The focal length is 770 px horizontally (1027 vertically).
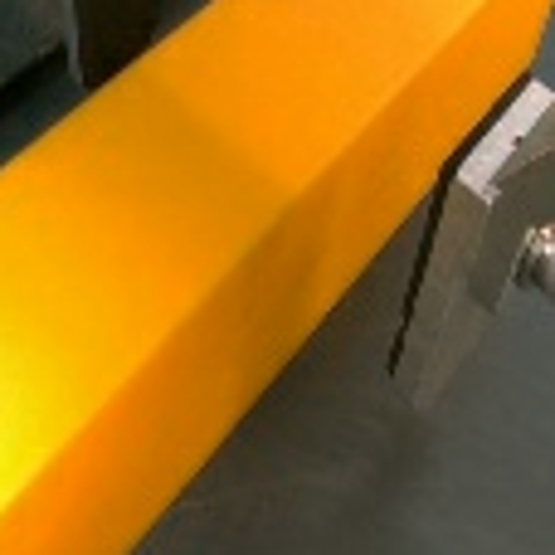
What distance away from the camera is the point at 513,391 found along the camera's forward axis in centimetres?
15.4

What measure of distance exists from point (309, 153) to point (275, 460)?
0.04m

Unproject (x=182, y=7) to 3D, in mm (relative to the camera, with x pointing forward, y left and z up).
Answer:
(208, 26, 55)

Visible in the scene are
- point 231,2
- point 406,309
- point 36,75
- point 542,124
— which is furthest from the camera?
point 36,75

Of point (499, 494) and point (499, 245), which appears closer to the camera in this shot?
point (499, 245)

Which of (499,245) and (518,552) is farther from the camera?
(518,552)

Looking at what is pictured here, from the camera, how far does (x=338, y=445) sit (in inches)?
5.62

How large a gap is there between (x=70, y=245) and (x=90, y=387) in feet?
0.06

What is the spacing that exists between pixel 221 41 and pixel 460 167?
0.178ft

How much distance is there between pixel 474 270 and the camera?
110mm

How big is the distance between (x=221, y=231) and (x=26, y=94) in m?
0.09

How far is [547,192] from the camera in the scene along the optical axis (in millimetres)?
102

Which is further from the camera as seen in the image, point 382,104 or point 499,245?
point 382,104

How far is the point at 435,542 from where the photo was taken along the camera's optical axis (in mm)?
135

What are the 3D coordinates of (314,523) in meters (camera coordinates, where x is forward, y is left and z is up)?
(0.134, -0.006, -0.032)

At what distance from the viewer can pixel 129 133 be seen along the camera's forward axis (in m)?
0.12

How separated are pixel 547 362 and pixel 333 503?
0.05 m

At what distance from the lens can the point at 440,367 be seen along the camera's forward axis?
4.98 inches

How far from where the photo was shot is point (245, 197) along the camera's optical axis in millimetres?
121

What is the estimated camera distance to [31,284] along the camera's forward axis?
0.351 feet

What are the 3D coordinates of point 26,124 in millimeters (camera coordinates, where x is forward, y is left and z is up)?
(178, 60, 27)

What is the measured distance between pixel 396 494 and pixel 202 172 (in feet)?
0.18

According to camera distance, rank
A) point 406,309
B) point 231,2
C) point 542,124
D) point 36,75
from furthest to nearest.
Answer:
point 36,75 → point 231,2 → point 406,309 → point 542,124
